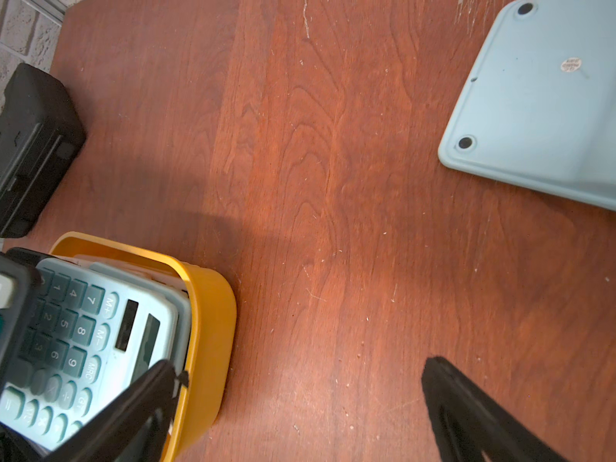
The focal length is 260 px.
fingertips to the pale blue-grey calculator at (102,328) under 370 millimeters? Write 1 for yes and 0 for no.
1
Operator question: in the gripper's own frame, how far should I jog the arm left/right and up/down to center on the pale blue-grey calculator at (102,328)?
141 millimeters to the left, 54 millimeters down
